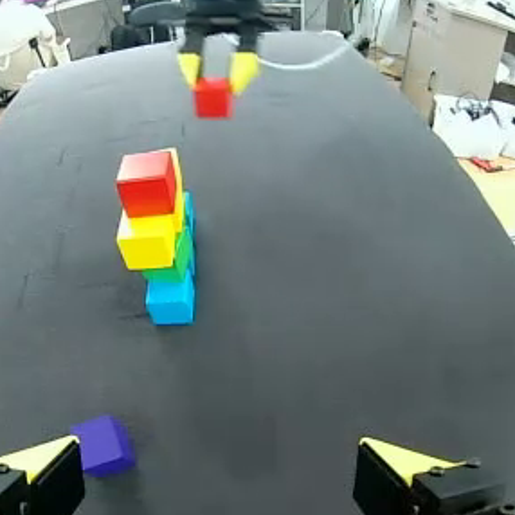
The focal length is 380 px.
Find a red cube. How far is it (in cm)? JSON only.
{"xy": [146, 180], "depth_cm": 20.7}
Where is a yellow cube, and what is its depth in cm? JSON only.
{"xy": [146, 238], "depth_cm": 22.3}
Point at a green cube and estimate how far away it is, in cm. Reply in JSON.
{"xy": [166, 274], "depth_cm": 26.3}
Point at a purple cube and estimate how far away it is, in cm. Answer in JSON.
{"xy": [105, 445], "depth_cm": 21.3}
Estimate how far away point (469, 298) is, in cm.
28.0
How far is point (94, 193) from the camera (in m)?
0.389
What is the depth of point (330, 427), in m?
0.237
